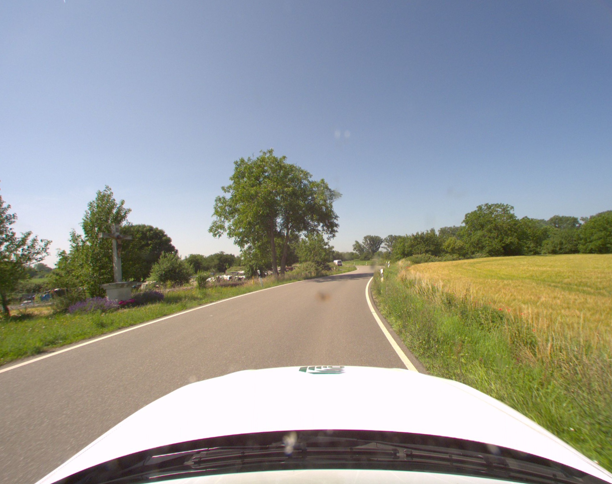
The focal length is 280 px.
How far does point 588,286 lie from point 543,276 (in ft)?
22.1

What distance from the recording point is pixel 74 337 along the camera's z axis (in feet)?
18.2

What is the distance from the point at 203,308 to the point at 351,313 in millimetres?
4802

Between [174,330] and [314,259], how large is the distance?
4580cm

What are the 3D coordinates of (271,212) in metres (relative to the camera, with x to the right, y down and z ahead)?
(-3.05, -2.57, 25.45)

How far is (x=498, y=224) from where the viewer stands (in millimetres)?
64604

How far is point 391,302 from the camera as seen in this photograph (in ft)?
23.0

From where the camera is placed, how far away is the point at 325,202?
26165mm

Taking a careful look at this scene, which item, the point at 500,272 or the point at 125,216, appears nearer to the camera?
the point at 125,216

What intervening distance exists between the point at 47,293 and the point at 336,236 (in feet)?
104

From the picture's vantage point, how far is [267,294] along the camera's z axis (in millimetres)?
13127

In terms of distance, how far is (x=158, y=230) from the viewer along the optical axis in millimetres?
61073

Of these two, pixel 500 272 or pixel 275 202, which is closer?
pixel 275 202

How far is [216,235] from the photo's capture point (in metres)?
26.4

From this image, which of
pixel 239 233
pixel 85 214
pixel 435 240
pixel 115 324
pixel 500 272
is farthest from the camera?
pixel 435 240

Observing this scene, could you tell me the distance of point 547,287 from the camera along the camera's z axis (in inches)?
551

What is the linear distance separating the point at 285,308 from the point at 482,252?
67971mm

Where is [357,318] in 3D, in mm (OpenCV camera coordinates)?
(1398, 2039, 7349)

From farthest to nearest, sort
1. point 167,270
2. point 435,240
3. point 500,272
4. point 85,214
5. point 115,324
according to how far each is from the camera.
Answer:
point 435,240 → point 167,270 → point 500,272 → point 85,214 → point 115,324

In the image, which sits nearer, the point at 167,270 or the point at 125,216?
the point at 125,216

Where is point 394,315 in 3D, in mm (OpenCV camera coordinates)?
(2275, 1848, 6931)

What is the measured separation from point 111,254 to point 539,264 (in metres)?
42.6

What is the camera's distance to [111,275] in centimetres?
1315
